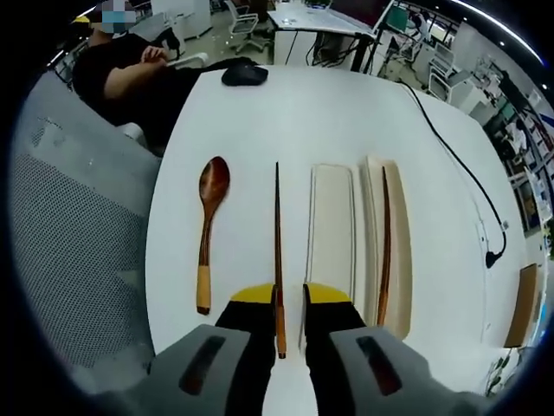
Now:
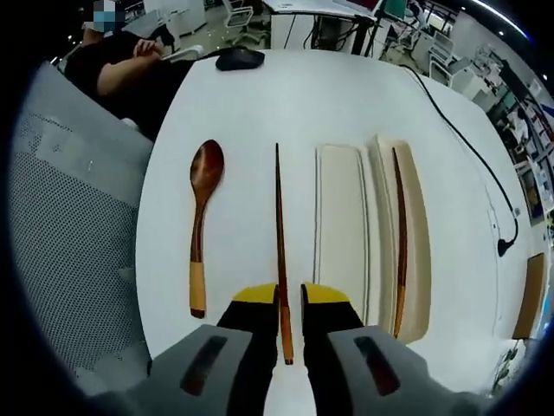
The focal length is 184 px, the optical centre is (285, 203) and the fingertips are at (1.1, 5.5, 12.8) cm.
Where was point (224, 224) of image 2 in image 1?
[229, 233]
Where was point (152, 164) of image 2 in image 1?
[161, 178]
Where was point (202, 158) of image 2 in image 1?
[210, 173]
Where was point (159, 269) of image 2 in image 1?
[168, 272]
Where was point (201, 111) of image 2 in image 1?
[207, 126]
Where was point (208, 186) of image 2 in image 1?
[215, 199]
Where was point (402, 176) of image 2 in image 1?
[389, 193]
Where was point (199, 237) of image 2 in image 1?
[207, 243]
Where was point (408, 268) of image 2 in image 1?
[391, 275]
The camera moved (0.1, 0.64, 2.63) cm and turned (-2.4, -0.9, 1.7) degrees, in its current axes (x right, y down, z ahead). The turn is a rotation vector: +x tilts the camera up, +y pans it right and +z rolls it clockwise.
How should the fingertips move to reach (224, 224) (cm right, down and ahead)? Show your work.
Match in image 1: (229, 233)
Lens distortion: small
Corrected for the turn = (229, 233) rotated by (2.4, 0.9, -1.7) degrees = (233, 227)
Parallax in x = 233 - 224 = 9 px, too small to triangulate
Depth by eye ≈ 16.8 cm
Right of the camera ≈ -5.8 cm
Down from the camera ≈ 2.0 cm
Offset = (right, down, depth) - fingertips = (-5.8, 2.0, 16.8) - (1.1, 5.5, 12.8) = (-6.9, -3.5, 4.0) cm
Between the fingers? no
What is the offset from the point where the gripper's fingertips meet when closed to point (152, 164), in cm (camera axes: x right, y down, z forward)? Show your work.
Match in image 1: (161, 178)
Lens distortion: too large to triangulate
Depth by eye ≈ 19.3 cm
Right of the camera ≈ -17.7 cm
Down from the camera ≈ -5.1 cm
Offset = (right, down, depth) - fingertips = (-17.7, -5.1, 19.3) - (1.1, 5.5, 12.8) = (-18.8, -10.6, 6.5) cm
Between the fingers? no
